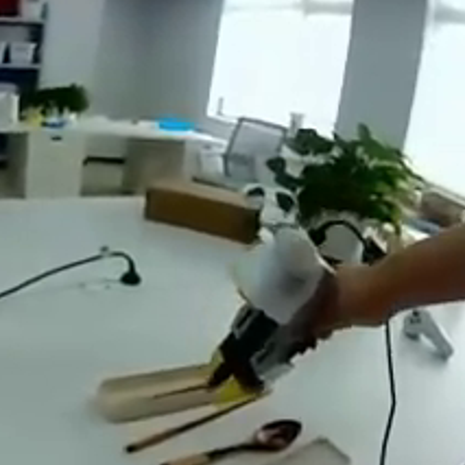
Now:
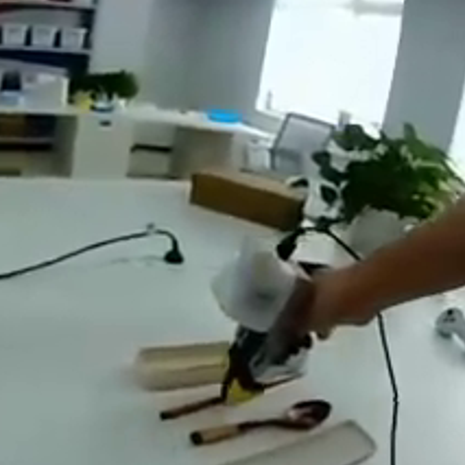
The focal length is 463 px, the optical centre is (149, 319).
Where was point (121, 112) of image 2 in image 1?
[72, 126]
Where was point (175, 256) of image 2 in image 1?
[132, 277]
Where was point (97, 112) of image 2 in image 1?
[48, 128]
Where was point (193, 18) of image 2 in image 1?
[141, 27]
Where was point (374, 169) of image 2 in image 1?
[329, 172]
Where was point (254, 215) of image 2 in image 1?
[210, 227]
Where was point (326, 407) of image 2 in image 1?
[295, 426]
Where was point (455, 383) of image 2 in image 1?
[426, 384]
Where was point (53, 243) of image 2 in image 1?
[8, 271]
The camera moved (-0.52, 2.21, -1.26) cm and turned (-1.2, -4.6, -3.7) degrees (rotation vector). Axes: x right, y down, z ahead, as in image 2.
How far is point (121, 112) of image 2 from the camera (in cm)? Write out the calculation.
In image 1: (72, 126)
Lens distortion: too large to triangulate
Depth: about 262.2 cm
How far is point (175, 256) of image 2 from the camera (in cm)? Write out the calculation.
In image 1: (132, 277)
Lens distortion: small
Without the rotation = (132, 277) rotated by (1.2, 4.6, 3.7) degrees = (172, 267)
Shift in y = 267 - 256 = 11 px
Pixels from centre = 267 - 319 = -52 px
Depth = (focal length * move down - pixels from centre * move ahead) / shift = (463 * 2.21 - (-52) * (-1.26)) / 11 = (1023.23 - 65.52) / 11 = 957.71 / 11 = 87.1 cm
